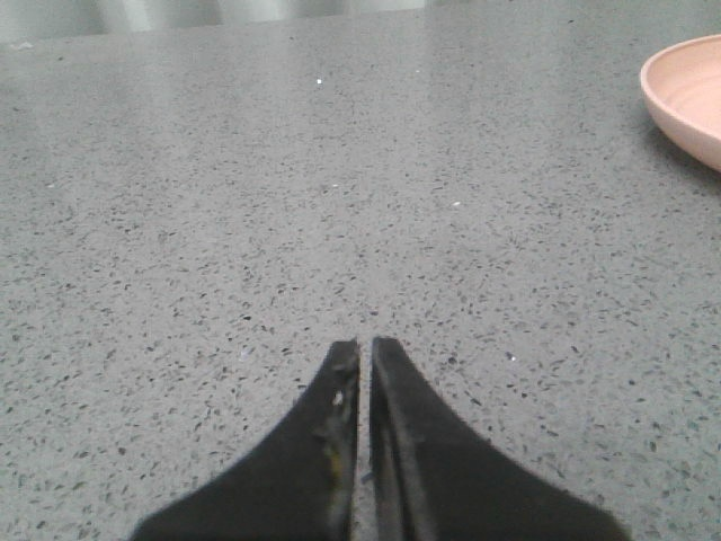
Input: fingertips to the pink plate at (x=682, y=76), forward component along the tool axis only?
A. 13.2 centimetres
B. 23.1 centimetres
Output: B
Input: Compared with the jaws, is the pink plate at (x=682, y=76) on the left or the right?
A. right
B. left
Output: A
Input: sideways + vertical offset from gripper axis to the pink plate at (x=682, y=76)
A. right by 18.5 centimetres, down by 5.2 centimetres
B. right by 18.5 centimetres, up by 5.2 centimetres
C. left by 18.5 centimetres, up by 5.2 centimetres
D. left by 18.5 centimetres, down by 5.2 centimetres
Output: B
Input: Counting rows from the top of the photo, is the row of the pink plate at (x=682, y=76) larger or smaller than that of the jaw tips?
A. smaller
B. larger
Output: A
